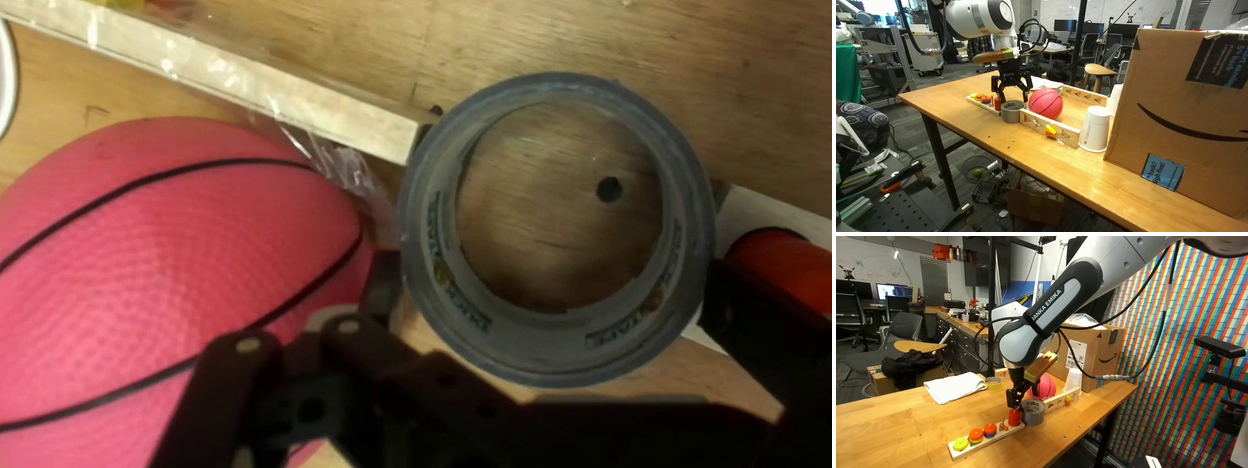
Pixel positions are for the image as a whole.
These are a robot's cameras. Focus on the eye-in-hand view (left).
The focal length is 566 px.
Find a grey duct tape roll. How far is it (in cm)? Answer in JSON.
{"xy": [547, 352], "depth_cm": 17.7}
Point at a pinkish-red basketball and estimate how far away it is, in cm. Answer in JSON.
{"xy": [143, 244], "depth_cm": 13.0}
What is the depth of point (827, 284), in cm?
13.9
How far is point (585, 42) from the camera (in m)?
0.20
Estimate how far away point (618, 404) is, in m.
0.10
